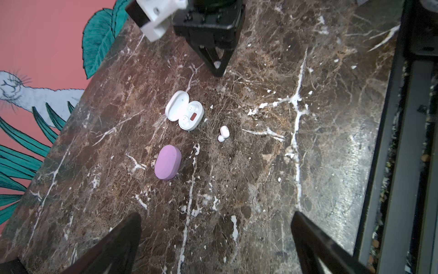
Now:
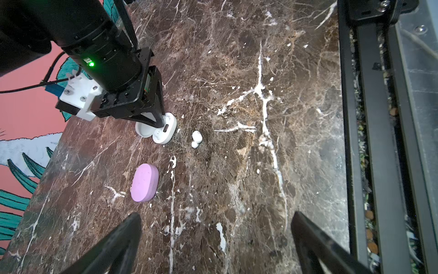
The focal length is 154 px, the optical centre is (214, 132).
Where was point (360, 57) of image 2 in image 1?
[407, 94]
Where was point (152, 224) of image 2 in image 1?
[170, 201]
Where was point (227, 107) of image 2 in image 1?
[259, 109]
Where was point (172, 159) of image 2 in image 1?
[195, 147]
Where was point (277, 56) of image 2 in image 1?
[322, 69]
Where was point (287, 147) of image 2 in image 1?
[312, 164]
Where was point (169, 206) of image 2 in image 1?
[188, 188]
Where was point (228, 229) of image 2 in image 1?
[242, 223]
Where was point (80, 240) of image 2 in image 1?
[99, 198]
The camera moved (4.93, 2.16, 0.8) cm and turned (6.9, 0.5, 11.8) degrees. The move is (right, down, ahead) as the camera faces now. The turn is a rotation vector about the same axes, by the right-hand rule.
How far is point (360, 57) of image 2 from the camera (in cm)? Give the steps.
Match in image 1: (407, 94)
Lens distortion: small, but non-square pixels can throw off triangulation
Depth by eye ≈ 21.3 cm
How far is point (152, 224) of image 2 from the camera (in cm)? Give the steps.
Match in image 1: (170, 201)
Lens distortion: small, but non-square pixels can throw off triangulation
Depth by eye ≈ 25.6 cm
